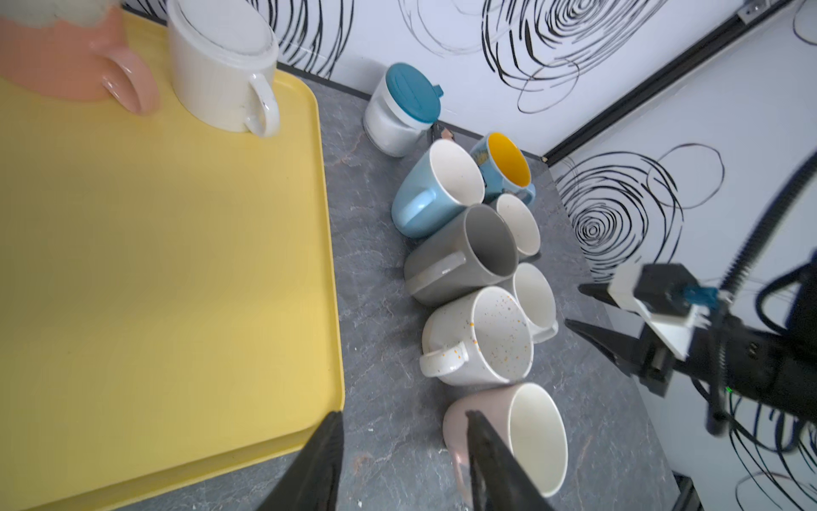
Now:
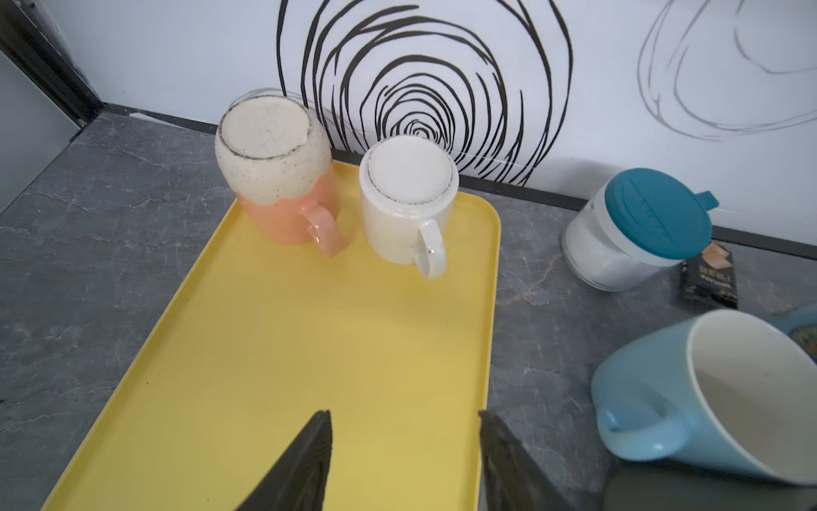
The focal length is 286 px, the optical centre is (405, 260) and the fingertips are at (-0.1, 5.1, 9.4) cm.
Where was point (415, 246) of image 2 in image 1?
[246, 105]
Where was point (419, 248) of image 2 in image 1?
[251, 106]
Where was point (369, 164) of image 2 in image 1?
[181, 4]
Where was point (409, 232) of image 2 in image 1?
[239, 86]
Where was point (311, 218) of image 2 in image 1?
[117, 59]
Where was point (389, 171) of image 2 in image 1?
[207, 15]
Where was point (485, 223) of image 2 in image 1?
[303, 99]
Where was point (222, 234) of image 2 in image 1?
out of view
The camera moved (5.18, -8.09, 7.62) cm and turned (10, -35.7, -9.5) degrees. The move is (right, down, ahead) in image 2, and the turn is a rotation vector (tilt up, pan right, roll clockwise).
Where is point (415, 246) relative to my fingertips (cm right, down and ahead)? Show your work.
Match in image 1: (246, 105)
Lens distortion: small, but non-square pixels can throw off triangulation
Estimated depth: about 24.9 cm
Right of the camera = (x - centre x) * depth / focal length = (415 - 405) * 24.9 / 286 = 0.9 cm
Down from the camera = (y - centre y) * depth / focal length = (246 - 260) * 24.9 / 286 = -1.2 cm
From the fingertips = (right, down, depth) - fingertips = (0.9, -1.2, 24.9) - (-0.1, 5.1, 9.4) = (1.0, -6.3, 15.5) cm
Between the fingers? no
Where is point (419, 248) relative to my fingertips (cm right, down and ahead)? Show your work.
Match in image 1: (251, 106)
Lens distortion: small, but non-square pixels can throw off triangulation
Estimated depth: about 25.0 cm
Right of the camera = (x - centre x) * depth / focal length = (419 - 405) * 25.0 / 286 = 1.2 cm
Down from the camera = (y - centre y) * depth / focal length = (248 - 260) * 25.0 / 286 = -1.0 cm
From the fingertips = (right, down, depth) - fingertips = (1.2, -1.0, 25.0) - (-0.1, 5.1, 9.4) = (1.3, -6.1, 15.6) cm
Between the fingers? no
